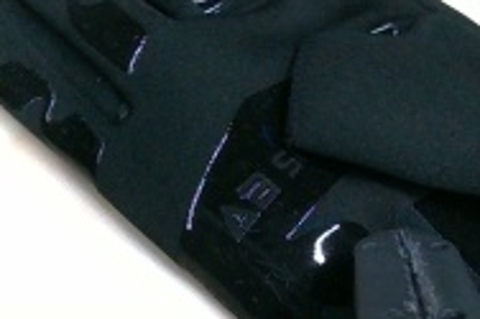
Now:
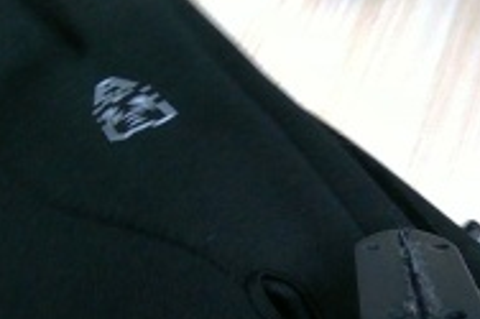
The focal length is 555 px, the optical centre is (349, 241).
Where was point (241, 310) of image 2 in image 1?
out of view
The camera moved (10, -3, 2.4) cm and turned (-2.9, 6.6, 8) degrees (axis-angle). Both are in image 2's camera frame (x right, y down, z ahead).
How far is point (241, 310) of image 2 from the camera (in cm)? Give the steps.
Same point in image 1: out of view, so can't triangulate
Estimated depth: about 10.7 cm
